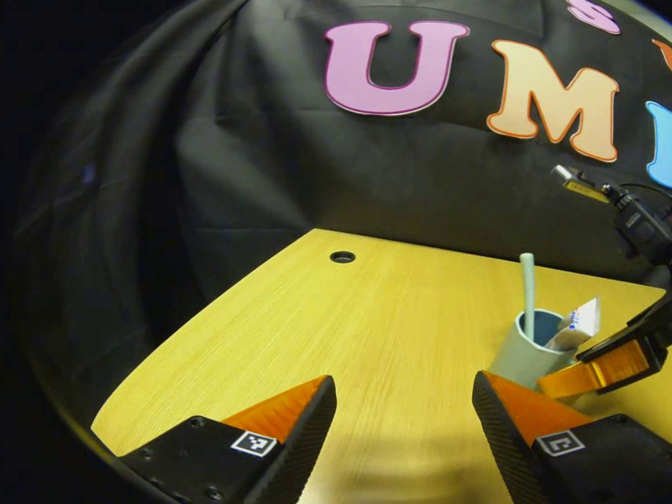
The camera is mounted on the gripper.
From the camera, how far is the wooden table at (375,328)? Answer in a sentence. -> The wooden table at (375,328) sits about 34.1 cm away.
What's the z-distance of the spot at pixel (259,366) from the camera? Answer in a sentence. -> It's 27.0 cm away.
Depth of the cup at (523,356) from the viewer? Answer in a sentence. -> It's roughly 18.6 cm from the lens.
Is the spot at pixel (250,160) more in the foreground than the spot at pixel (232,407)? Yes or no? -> No
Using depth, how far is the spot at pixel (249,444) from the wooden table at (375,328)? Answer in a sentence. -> I'd say 29.0 cm.
